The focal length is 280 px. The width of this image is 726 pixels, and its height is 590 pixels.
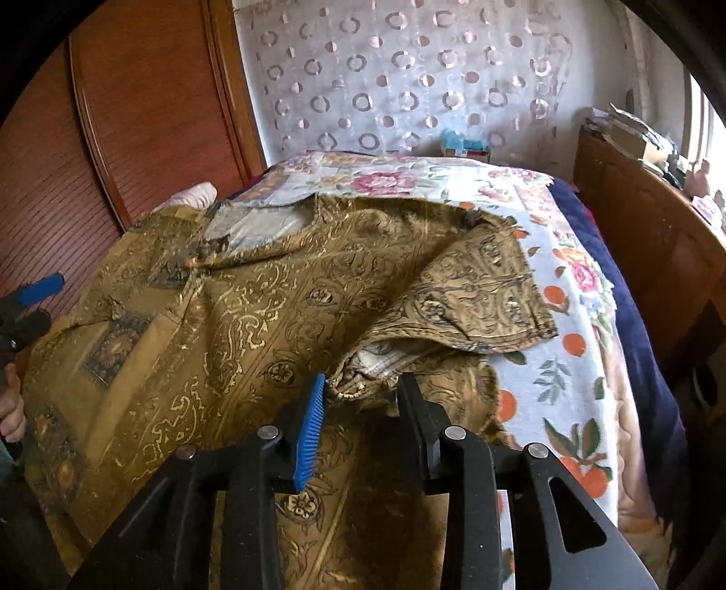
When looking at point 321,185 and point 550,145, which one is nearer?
point 321,185

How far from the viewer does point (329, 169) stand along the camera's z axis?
3.753 ft

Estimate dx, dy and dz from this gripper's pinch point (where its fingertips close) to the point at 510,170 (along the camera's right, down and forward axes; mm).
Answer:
(631, -631, 841)

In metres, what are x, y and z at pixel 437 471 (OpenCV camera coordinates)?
(0.019, 0.041, 0.062)

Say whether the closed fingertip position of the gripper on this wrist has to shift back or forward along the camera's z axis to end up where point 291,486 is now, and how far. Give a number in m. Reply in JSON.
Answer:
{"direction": "back", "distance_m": 0.070}

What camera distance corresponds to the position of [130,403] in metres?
0.117

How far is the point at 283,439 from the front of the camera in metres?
0.071

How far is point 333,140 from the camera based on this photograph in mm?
1835

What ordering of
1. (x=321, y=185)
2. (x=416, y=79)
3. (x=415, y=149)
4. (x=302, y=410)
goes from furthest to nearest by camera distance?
(x=415, y=149) → (x=416, y=79) → (x=321, y=185) → (x=302, y=410)

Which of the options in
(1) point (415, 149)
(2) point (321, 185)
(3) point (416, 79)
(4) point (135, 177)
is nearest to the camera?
(4) point (135, 177)

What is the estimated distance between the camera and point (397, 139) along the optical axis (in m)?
1.726

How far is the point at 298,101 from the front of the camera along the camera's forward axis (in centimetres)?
165.0

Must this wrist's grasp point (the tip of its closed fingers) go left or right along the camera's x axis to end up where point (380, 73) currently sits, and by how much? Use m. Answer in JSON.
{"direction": "right", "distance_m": 0.128}

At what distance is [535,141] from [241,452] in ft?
7.214

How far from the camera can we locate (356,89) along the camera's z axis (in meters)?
1.514

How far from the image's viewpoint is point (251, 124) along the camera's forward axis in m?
1.739

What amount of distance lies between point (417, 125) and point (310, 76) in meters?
0.860

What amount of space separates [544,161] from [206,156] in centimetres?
207.3

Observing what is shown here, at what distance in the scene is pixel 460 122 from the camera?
1526mm

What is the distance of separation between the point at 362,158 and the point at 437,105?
0.871m

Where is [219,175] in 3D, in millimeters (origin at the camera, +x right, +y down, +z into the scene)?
(-622, -597, 1033)

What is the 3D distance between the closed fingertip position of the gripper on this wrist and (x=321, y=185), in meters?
1.027

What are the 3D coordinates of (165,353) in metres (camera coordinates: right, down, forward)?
(-0.123, 0.027, 0.146)

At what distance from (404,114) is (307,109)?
28.28 inches

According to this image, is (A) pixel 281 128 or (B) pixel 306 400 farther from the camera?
(A) pixel 281 128

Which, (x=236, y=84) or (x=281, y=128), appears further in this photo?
(x=281, y=128)

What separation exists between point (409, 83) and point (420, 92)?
102mm
